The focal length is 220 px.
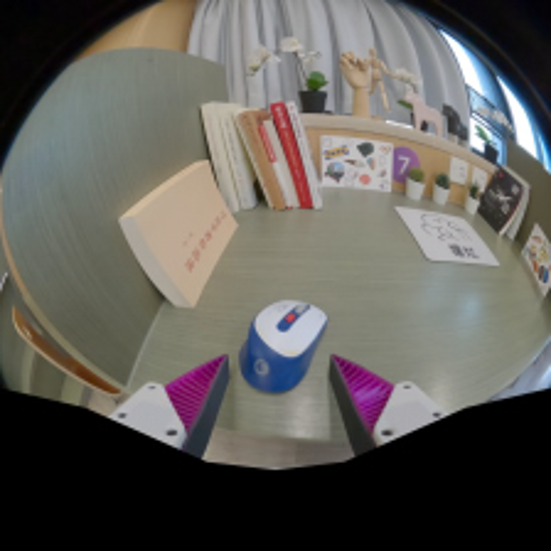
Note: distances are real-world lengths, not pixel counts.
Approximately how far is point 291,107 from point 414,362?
44.8cm

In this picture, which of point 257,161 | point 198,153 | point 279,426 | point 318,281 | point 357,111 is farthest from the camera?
point 357,111

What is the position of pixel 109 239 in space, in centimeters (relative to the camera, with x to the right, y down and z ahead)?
(-18.1, -3.8, 17.9)

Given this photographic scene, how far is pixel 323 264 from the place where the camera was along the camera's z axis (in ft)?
1.05

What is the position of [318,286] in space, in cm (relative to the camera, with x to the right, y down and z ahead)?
(5.8, 1.6, 29.0)

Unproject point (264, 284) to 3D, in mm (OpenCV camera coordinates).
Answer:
(-16, 13, 301)

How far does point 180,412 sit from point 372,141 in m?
0.65

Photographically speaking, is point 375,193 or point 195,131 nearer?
point 195,131

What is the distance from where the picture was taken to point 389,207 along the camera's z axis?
0.45 m

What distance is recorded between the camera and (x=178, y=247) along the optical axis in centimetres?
26.2

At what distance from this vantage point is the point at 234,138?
36.8 centimetres

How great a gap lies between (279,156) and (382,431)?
1.458 feet

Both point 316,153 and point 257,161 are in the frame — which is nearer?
point 257,161

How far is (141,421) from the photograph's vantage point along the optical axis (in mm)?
61

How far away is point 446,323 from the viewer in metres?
0.22

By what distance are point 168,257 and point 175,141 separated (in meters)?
0.20

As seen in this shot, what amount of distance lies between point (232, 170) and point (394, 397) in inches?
18.04

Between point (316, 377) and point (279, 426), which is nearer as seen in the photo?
point (279, 426)

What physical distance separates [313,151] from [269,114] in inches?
8.30

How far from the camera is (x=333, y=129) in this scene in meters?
0.46

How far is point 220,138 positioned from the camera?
1.170ft

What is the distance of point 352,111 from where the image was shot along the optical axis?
46.3 centimetres

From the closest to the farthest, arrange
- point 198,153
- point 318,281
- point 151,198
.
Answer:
point 151,198 < point 318,281 < point 198,153
